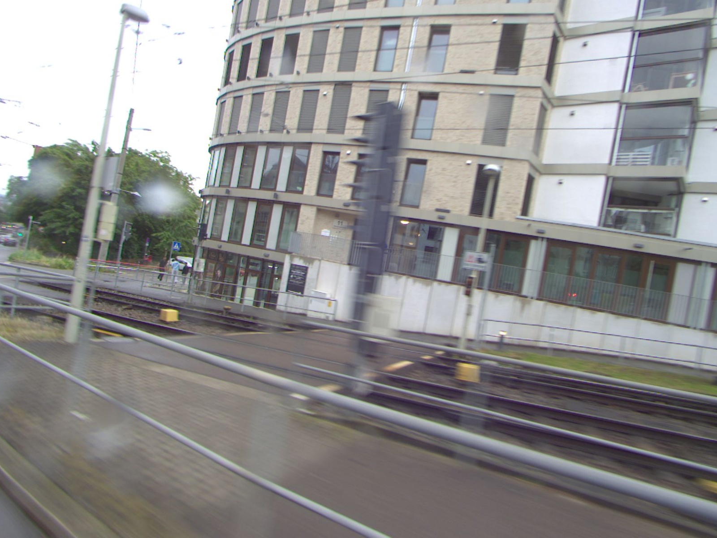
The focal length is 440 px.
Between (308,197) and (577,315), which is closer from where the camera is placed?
(577,315)

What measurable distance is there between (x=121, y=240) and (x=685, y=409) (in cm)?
4760

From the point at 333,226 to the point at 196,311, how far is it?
7804mm

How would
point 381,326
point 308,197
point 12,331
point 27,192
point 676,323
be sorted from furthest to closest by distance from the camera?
point 27,192 → point 308,197 → point 676,323 → point 12,331 → point 381,326

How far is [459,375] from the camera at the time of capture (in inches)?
380

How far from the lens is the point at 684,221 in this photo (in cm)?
1771

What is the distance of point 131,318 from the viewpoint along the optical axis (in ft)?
40.5

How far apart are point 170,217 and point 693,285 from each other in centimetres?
5578

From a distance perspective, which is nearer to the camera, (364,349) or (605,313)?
(364,349)

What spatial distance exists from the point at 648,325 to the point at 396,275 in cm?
943

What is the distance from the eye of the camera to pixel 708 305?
1581cm

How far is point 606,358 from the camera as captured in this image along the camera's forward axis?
46.6 ft

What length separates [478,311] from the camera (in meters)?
15.9

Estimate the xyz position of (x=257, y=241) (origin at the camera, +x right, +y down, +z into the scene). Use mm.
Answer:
(-5269, -1368, 23295)

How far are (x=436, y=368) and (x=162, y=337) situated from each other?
6.16m

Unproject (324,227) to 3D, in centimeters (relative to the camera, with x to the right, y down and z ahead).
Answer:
(-162, -191, 2150)

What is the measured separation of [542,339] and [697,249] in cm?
682

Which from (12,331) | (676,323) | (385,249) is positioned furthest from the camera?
(676,323)

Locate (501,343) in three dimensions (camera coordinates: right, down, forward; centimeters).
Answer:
(433, 218, 1319)

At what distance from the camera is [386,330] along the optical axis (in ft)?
15.8

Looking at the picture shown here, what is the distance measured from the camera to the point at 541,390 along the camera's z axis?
8.83m

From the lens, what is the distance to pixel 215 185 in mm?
25860
